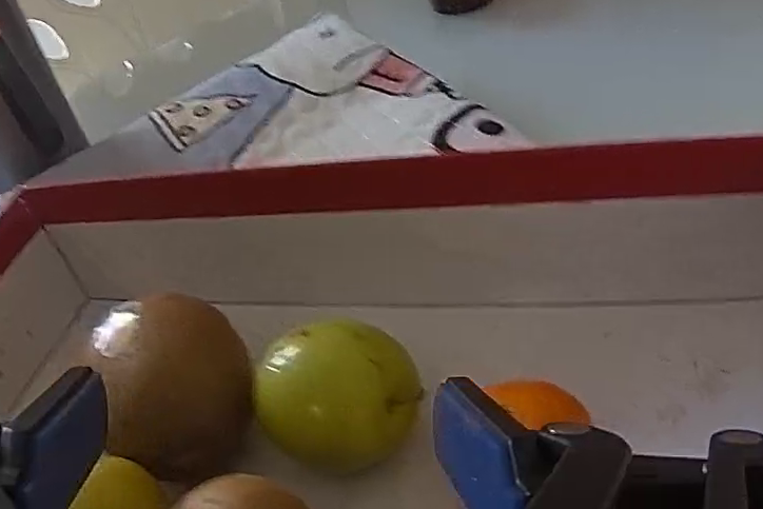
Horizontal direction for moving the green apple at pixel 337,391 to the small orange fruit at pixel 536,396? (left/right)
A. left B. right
B
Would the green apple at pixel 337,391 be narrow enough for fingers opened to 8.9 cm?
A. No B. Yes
B
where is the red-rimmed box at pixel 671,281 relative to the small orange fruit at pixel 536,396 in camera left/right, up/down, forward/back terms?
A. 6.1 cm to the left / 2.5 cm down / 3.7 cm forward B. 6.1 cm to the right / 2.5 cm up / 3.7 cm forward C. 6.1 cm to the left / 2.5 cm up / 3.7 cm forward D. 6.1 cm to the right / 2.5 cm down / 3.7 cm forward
B
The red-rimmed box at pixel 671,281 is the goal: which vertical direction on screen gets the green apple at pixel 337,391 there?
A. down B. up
B
